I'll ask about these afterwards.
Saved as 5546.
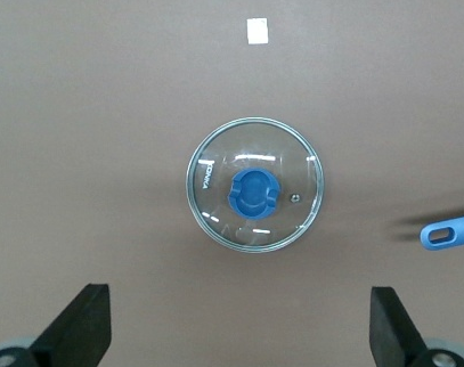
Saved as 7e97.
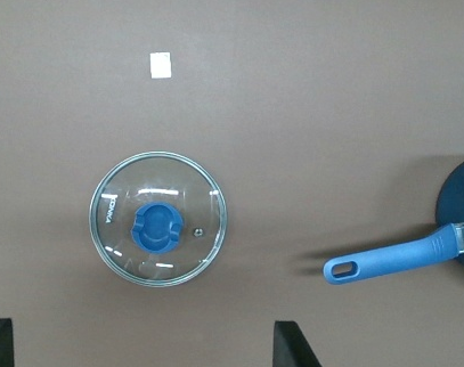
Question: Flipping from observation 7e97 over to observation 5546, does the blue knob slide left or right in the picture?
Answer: right

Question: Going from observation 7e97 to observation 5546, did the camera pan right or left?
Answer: left

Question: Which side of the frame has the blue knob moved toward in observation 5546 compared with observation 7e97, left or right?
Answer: right

